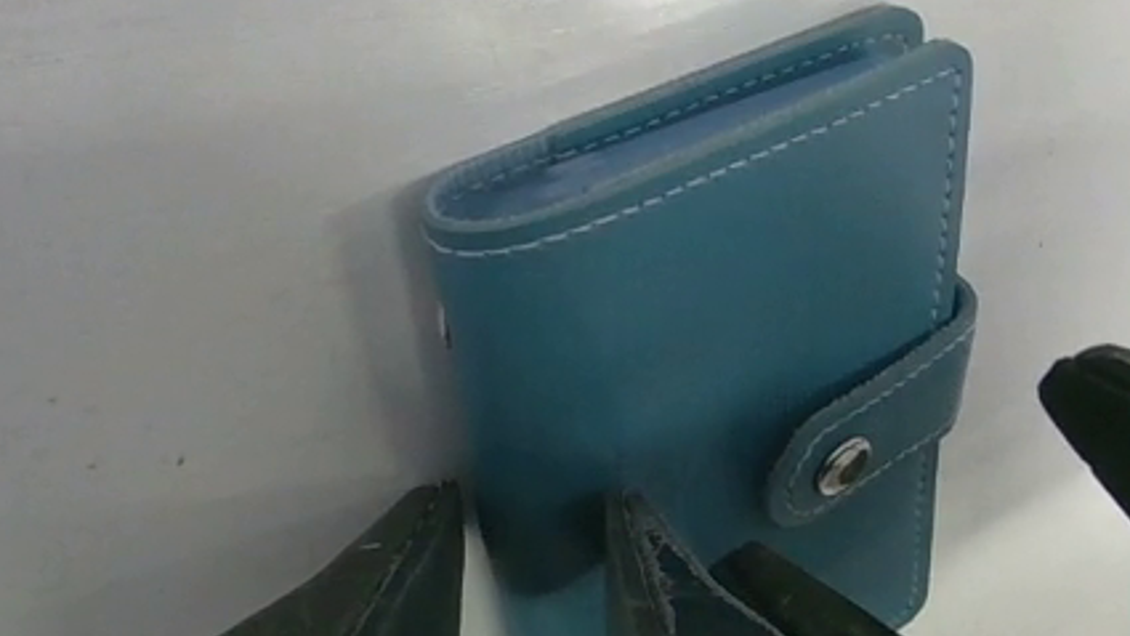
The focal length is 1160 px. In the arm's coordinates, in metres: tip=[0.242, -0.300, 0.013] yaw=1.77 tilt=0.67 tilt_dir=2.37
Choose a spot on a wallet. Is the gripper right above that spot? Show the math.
Wallet: pixel (705, 291)
Going straight down, the gripper lands at: (532, 506)
Error right in the image ≈ 0.020 m
Error up in the image ≈ 0.029 m
Image right, in the arm's axes = (cos(yaw), sin(yaw)) = (cos(1.77), sin(1.77)) = (-0.198, 0.980)
Image up, in the arm's axes = (-sin(yaw), cos(yaw)) = (-0.980, -0.198)
Move = error right · image right + error up · image up = 0.020 · (-0.198, 0.980) + 0.029 · (-0.980, -0.198) = (-0.032, 0.014) m
Goal = tip + move = (0.242, -0.300) + (-0.032, 0.014) = (0.210, -0.286) m
Length of the move = √((-0.032)² + 0.014²) = 0.035 m
Lined up (within 0.02 m)? 0.035 ≥ 0.02, so no
